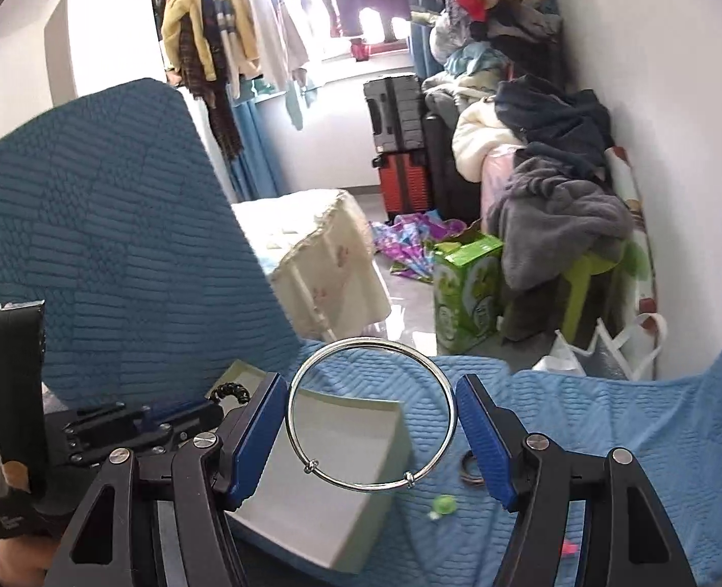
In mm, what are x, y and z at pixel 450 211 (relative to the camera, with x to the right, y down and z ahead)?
(434, -401, 1442)

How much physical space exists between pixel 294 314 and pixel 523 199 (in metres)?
0.578

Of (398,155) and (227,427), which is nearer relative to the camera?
(227,427)

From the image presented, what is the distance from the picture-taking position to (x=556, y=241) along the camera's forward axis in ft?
1.783

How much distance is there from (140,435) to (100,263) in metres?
0.207

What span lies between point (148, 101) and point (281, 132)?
2146 millimetres

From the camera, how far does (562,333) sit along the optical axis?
65.3 cm

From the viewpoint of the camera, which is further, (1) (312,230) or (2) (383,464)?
(1) (312,230)

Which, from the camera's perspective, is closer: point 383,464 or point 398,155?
point 383,464

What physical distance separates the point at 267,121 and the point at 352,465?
246.7 cm

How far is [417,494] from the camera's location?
29.9cm

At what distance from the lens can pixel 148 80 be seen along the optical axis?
25.8cm

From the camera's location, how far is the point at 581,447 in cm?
28.3

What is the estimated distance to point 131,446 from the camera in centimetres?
12.5

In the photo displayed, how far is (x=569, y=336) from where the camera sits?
0.644 meters

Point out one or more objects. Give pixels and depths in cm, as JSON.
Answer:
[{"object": "grey blanket", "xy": [559, 217], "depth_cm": 54.4}, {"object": "blue quilted cover", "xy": [600, 416], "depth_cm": 30.1}, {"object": "lime stool", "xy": [575, 298], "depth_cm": 58.7}, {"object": "black suitcase", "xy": [396, 112], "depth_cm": 129.5}, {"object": "green carton", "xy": [465, 291], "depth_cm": 79.9}, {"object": "red suitcase", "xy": [404, 184], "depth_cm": 152.1}]

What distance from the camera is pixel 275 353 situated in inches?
18.96

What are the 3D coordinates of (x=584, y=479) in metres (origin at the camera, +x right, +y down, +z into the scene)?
(0.057, 0.048, 0.054)
